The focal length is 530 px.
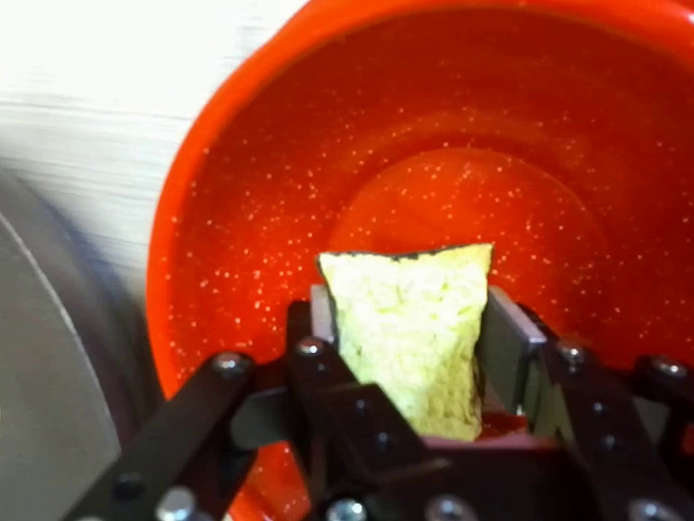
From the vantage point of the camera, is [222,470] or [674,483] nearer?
[674,483]

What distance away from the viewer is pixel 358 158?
0.165 m

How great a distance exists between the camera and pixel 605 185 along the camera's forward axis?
152 millimetres

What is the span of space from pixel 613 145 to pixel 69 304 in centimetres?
17.4

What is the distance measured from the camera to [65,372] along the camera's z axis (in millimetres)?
249

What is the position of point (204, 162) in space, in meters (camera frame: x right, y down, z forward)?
(-0.036, -0.025, 0.131)

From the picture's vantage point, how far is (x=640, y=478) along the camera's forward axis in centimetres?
8.4

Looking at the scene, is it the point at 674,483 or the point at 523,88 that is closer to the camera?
the point at 674,483

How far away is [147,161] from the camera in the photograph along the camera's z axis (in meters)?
0.208

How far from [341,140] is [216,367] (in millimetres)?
76

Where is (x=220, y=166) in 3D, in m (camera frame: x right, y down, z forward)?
(-0.033, -0.024, 0.136)

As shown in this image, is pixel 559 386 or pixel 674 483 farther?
pixel 559 386

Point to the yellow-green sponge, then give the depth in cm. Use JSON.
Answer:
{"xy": [409, 341], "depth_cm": 15.3}

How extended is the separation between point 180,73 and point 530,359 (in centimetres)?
15.5

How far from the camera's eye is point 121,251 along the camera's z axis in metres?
0.222

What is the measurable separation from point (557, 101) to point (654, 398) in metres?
0.071

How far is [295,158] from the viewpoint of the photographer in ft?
0.499

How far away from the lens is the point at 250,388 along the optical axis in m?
0.114
